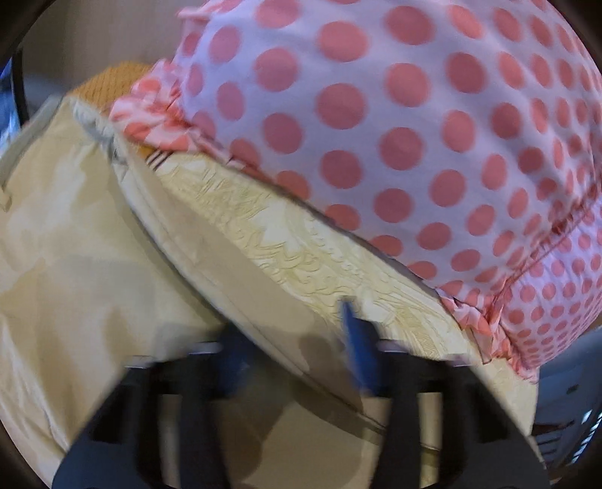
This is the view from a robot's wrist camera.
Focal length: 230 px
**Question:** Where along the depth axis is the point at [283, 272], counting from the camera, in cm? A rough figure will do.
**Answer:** 14

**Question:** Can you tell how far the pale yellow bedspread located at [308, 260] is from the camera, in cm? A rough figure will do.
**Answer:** 15

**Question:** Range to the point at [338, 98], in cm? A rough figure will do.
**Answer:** 11

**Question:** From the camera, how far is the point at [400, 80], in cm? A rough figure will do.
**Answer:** 10

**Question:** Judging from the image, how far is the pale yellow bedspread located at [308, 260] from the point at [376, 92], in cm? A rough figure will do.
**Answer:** 11

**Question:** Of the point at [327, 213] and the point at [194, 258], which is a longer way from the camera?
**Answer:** point at [327, 213]

